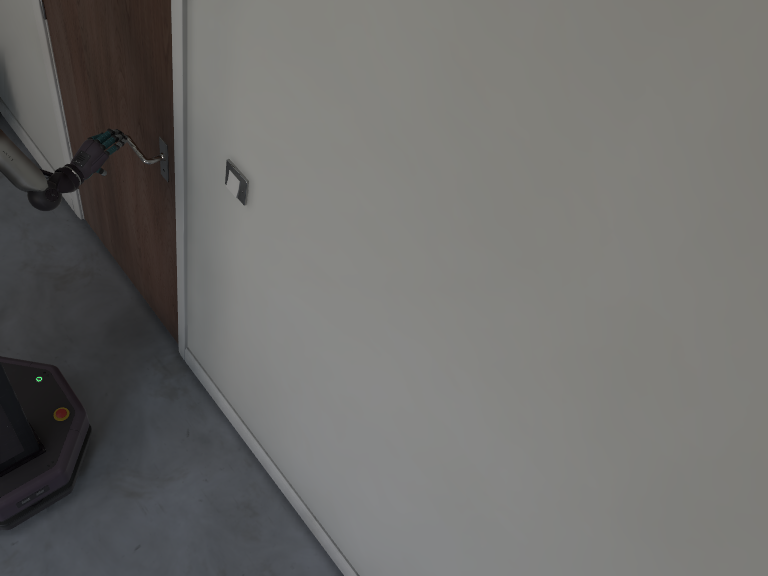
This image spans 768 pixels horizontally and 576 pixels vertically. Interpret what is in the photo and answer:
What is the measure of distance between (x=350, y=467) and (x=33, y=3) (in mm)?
1782

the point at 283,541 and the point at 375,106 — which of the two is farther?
the point at 283,541

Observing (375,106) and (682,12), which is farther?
(375,106)

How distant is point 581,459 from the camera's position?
1.11m

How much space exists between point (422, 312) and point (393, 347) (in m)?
0.17

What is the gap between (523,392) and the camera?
1.15 m

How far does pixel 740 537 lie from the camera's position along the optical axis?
929 mm

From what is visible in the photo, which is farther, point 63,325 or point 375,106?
point 63,325

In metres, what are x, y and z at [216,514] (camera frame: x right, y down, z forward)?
(-0.597, 0.808, 2.351)

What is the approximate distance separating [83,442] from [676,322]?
2.07 meters

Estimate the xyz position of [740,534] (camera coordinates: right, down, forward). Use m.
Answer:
(0.501, 0.346, 0.926)

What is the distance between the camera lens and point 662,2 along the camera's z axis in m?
0.69

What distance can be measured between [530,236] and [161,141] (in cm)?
127.2

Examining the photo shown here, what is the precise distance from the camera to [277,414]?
2.15 m

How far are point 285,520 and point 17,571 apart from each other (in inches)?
34.08

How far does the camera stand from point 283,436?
7.237 ft

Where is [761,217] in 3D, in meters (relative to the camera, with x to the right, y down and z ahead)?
(0.408, -0.076, 0.712)

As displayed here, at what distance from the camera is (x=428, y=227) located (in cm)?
114.5

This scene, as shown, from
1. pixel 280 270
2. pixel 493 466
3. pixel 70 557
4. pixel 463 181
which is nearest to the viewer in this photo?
pixel 463 181

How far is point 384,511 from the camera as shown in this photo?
1843 mm

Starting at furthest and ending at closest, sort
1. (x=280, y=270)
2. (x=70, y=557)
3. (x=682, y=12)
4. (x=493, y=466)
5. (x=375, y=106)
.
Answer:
(x=70, y=557) → (x=280, y=270) → (x=493, y=466) → (x=375, y=106) → (x=682, y=12)

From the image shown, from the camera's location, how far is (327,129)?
1.24 meters

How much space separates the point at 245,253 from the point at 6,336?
1.36 m
